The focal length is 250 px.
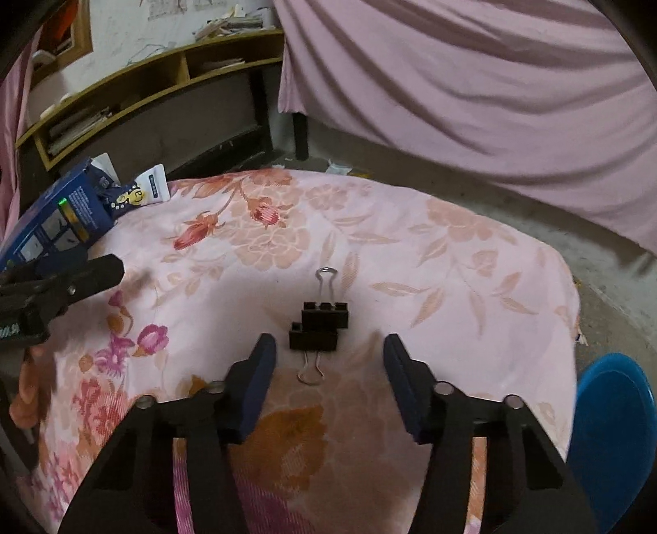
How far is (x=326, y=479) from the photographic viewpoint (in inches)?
3.01

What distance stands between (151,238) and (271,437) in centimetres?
17.5

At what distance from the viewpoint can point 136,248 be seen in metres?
0.16

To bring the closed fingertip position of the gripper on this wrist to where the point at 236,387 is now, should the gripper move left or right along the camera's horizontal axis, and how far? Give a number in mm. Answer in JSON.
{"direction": "left", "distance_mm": 32}

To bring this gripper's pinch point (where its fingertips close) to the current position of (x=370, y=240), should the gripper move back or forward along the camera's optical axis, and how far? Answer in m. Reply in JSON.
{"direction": "forward", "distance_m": 0.037}

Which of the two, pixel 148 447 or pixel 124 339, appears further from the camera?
pixel 124 339

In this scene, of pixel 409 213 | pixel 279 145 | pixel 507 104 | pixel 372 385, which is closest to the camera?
pixel 372 385

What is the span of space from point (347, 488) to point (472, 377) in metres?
0.08

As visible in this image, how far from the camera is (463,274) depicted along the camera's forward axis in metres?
0.14

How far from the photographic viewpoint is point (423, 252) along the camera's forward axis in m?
0.15

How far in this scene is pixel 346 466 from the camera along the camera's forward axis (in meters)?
0.08

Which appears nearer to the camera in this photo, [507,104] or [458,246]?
[458,246]

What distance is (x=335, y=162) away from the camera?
116.0cm

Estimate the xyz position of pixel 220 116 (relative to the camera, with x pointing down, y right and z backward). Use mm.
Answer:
(-786, -527, -1002)

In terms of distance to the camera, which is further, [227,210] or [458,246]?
[227,210]

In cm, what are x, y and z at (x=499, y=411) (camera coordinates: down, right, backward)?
(4.7, 5.9, -6.1)

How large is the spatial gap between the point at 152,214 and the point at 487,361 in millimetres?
285

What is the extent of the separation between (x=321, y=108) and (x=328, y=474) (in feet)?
3.50

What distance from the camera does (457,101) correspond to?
1.889 feet

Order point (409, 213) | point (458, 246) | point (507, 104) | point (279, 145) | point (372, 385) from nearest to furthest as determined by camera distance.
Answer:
point (372, 385)
point (458, 246)
point (409, 213)
point (507, 104)
point (279, 145)

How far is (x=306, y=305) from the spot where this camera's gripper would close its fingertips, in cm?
2.3

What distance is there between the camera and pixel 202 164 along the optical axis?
1033 mm

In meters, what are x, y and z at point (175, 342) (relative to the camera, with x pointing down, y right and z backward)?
(0.038, -0.082, -0.117)

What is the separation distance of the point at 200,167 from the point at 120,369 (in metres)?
1.20

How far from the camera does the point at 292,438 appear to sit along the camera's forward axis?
9.0cm

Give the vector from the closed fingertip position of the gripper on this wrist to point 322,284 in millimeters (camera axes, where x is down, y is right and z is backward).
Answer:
(-30, -3, -24)

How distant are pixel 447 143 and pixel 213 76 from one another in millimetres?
820
